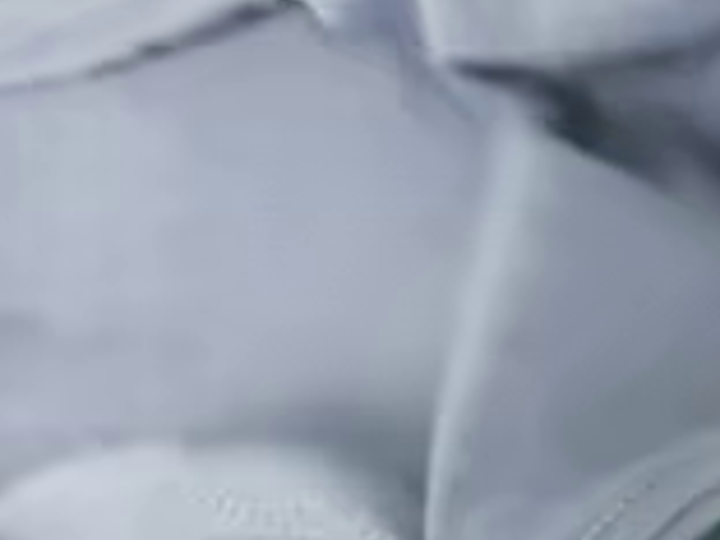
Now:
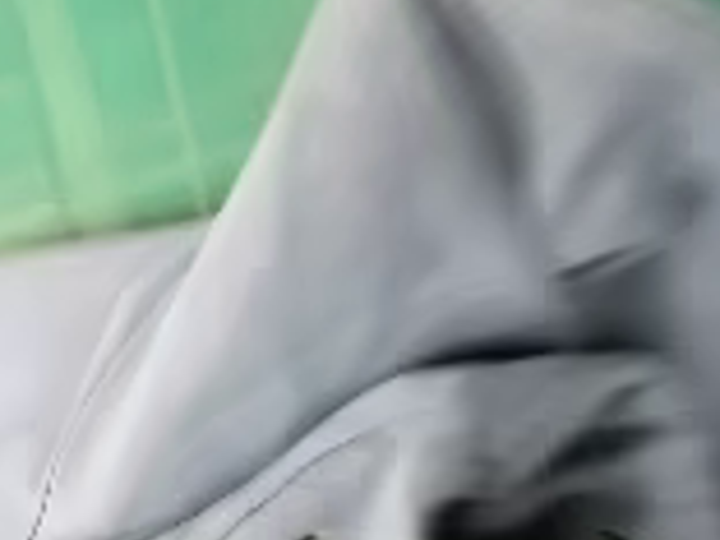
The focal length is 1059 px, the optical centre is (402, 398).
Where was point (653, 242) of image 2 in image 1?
out of view
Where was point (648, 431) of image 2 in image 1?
out of view
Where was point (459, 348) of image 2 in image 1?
out of view
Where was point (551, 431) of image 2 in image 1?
out of view
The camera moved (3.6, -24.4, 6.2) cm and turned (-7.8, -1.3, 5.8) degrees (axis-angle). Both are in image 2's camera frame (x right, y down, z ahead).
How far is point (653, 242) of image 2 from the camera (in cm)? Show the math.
Match in image 1: out of view, so can't triangulate
Estimated depth ≈ 22.3 cm
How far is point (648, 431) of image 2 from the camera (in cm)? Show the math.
Match in image 1: out of view, so can't triangulate
Estimated depth ≈ 22.8 cm
